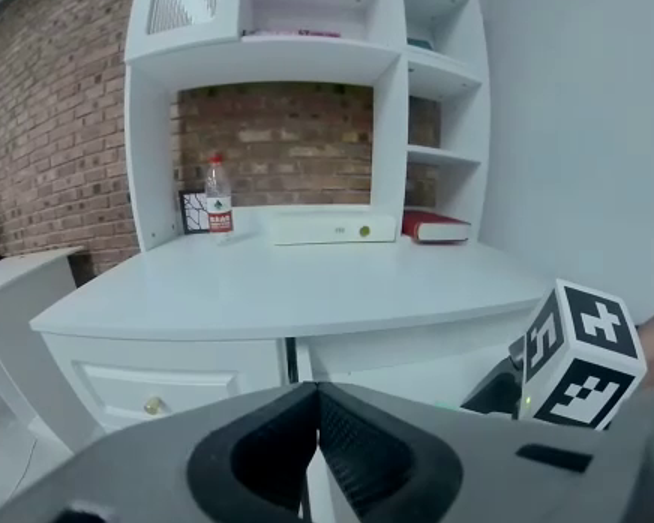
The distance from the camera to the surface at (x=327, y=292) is 31 cm.
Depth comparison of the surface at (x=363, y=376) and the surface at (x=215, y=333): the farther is the surface at (x=363, y=376).
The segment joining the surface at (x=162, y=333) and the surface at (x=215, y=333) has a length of 7 cm.
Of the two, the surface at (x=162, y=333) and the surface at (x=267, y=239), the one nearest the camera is the surface at (x=162, y=333).
